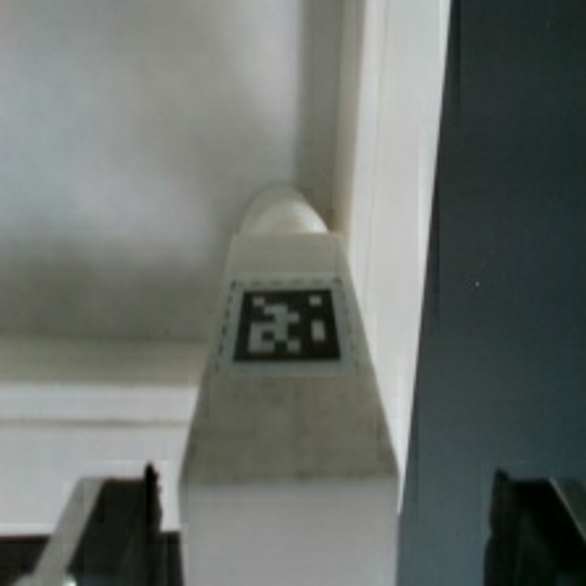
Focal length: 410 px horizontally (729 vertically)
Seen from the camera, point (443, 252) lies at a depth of 17.4 centimeters.
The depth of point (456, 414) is 18.7 centimeters.
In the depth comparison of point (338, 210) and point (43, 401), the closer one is point (43, 401).
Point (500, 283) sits 18.2 centimeters from the camera.
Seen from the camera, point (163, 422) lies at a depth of 13.2 centimeters.
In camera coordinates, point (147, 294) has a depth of 15.1 centimeters.
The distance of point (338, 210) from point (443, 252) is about 5.4 centimeters.
